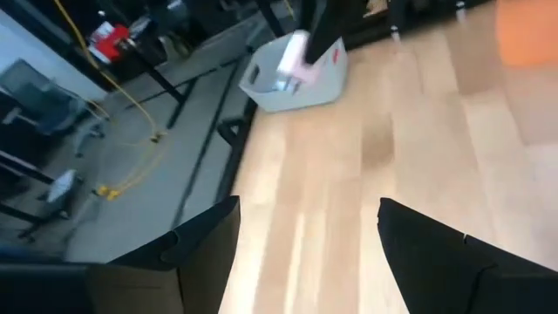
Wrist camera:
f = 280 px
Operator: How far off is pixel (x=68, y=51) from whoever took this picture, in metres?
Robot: Around 3.937 metres.
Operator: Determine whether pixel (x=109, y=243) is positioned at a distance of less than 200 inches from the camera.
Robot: Yes.
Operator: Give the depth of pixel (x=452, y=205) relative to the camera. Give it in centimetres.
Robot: Its depth is about 32.1 centimetres.
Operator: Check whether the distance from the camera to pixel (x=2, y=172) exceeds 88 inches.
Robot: Yes.
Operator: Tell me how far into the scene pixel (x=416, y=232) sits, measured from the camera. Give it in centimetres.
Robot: Estimated at 8.0 centimetres.
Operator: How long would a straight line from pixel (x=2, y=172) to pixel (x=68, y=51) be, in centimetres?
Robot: Estimated: 180.0 centimetres.
